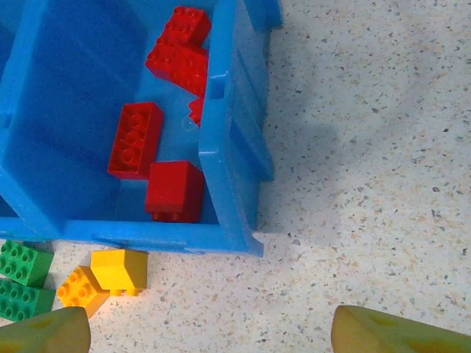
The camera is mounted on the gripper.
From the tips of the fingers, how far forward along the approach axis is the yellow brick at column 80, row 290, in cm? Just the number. 13.2
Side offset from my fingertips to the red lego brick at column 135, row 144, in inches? left by 2.4
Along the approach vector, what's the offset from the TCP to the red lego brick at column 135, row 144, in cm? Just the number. 19.6
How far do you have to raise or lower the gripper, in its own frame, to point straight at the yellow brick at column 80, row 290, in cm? down by 10.6
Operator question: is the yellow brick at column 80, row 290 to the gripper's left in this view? yes
